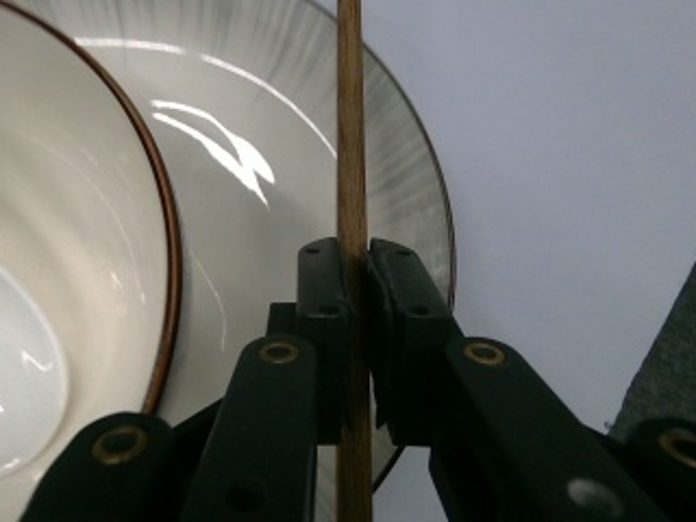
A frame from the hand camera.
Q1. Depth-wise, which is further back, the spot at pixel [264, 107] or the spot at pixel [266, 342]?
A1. The spot at pixel [264, 107]

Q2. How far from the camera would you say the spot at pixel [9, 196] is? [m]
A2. ~0.115 meters

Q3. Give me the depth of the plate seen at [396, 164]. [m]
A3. ~0.136 meters

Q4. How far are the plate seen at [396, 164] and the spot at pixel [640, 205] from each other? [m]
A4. ~0.099 meters

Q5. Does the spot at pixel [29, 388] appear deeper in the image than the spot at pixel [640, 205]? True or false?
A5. False

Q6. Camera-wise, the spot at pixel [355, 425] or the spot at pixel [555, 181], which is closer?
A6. The spot at pixel [355, 425]

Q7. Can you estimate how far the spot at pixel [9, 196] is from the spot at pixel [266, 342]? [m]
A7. ~0.091 meters

